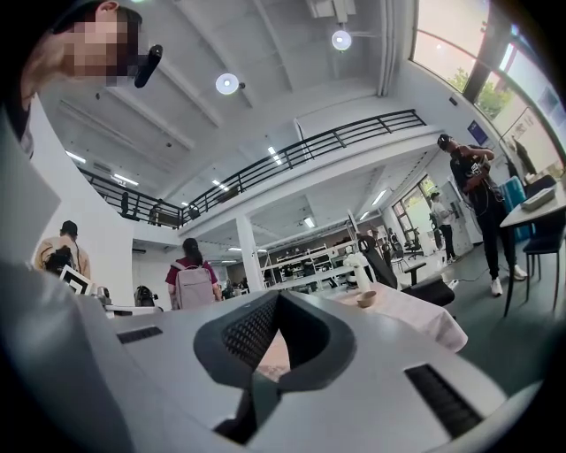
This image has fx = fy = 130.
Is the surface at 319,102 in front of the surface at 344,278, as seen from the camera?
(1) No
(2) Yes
1
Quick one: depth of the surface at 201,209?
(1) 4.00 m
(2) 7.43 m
1
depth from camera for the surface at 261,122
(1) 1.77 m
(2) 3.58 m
2
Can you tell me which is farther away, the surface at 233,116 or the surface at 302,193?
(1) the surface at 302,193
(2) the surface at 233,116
2
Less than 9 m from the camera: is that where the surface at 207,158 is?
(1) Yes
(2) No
1
